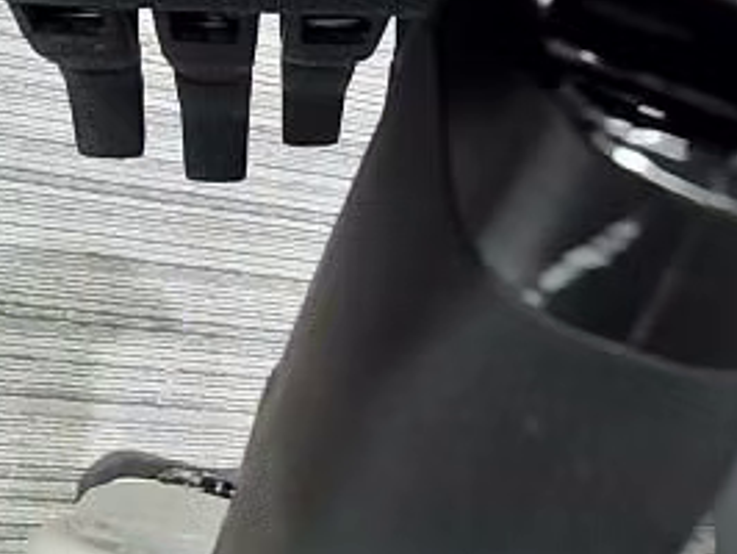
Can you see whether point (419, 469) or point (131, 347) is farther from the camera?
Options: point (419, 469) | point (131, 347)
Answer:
point (131, 347)
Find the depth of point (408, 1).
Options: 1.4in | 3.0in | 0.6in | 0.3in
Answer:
3.0in
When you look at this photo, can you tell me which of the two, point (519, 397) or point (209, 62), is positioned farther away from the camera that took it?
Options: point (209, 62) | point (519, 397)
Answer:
point (209, 62)
